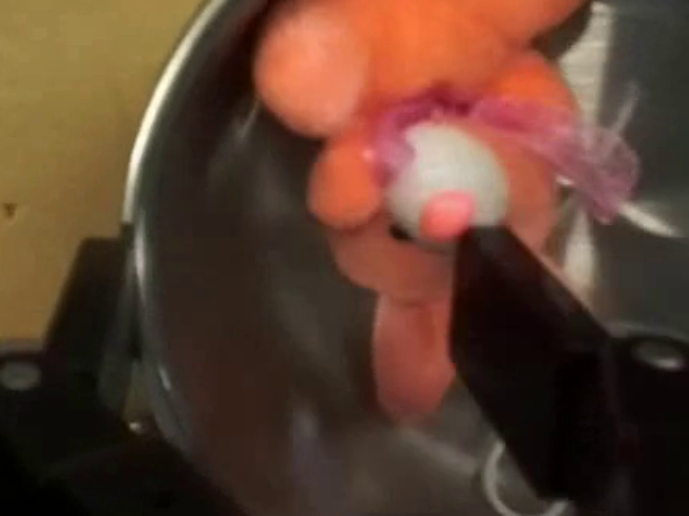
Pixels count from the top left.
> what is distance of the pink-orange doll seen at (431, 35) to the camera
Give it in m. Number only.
0.177
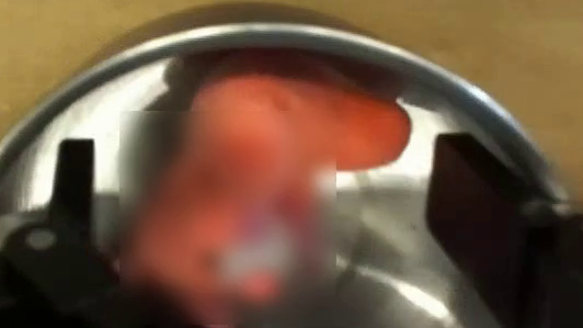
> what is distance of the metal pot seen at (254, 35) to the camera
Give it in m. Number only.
0.151
